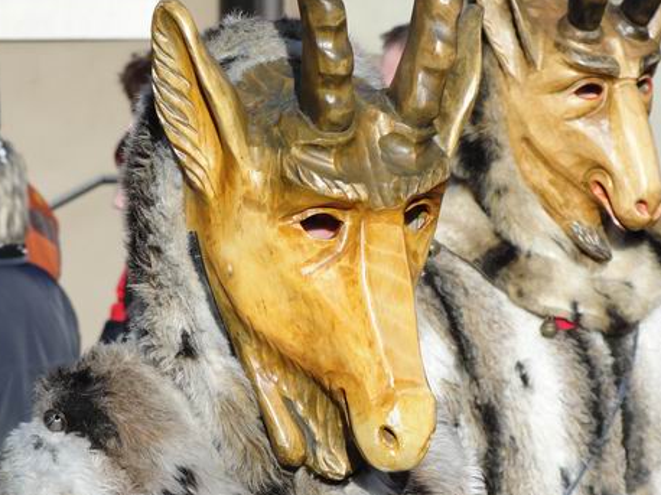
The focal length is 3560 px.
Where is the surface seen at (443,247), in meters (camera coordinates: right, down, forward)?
(0.25, 0.00, 7.86)

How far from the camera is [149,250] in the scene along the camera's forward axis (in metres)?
5.05

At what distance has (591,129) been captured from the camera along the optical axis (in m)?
7.93

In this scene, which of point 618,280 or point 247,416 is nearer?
point 247,416

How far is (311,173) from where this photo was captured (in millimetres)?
4783

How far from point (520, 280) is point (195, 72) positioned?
10.2ft

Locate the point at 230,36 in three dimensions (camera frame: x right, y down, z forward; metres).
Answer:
(-0.15, -0.31, 5.30)

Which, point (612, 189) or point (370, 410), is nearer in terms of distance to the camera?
point (370, 410)

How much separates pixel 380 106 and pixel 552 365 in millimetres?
2951

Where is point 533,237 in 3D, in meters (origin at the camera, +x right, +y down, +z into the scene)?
(0.45, -0.02, 7.96)

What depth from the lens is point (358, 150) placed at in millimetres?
4841

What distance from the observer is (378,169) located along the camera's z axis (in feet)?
15.9

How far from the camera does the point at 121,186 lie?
5.24m

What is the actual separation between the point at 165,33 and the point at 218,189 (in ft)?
0.76

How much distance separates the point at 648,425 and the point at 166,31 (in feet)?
10.8

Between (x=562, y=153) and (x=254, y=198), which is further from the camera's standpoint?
(x=562, y=153)

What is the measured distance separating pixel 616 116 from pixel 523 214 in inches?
12.0

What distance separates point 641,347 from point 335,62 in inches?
135

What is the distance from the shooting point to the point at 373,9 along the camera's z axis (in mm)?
16372

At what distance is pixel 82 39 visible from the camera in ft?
52.9

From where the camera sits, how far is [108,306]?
16436 millimetres
